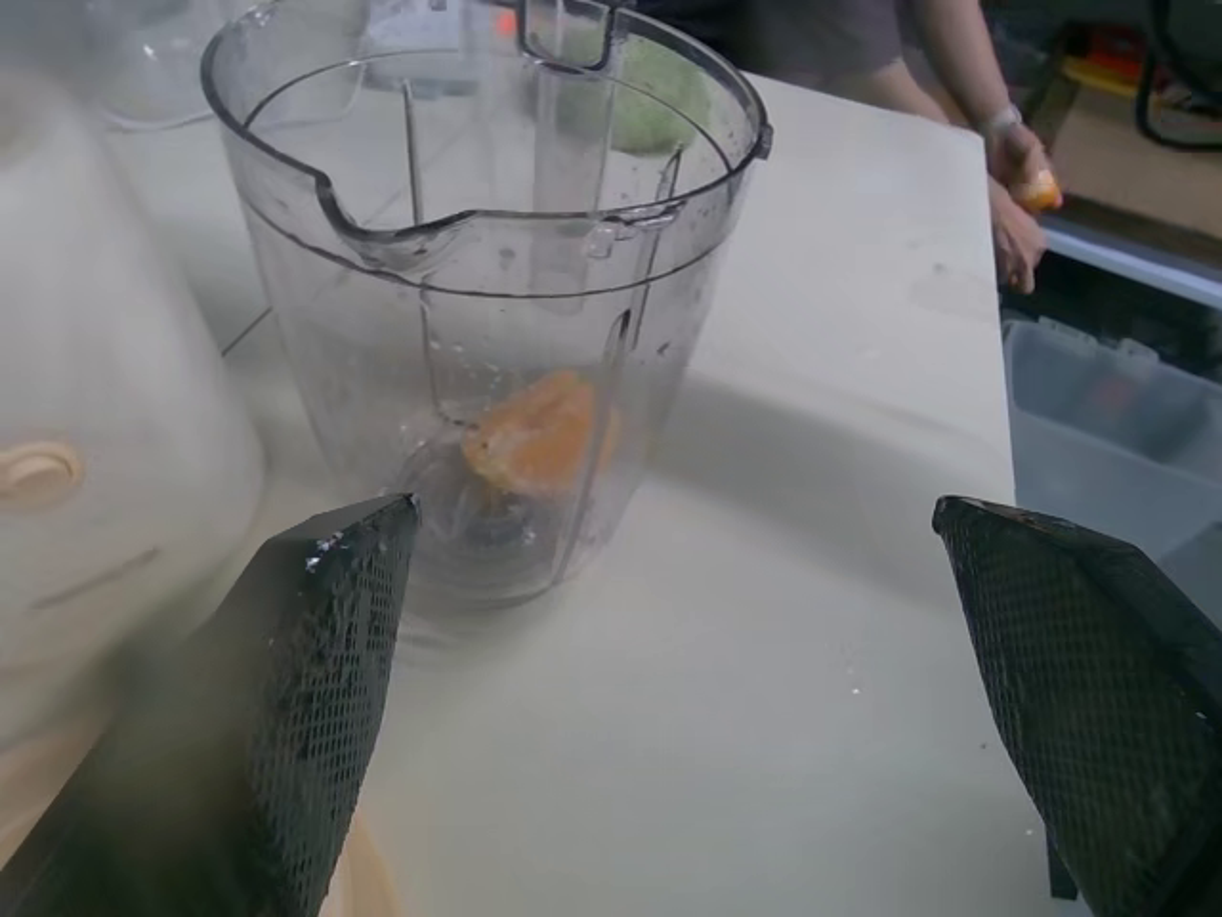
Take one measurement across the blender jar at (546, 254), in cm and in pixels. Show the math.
Real span ≈ 11.2 cm
Opposite edges: (284, 336), (744, 193)
Span in the image = √((744 - 284)² + (336 - 193)²) = 482 px
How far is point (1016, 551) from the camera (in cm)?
8.4
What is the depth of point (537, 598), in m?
0.286
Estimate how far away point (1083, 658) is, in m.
0.071
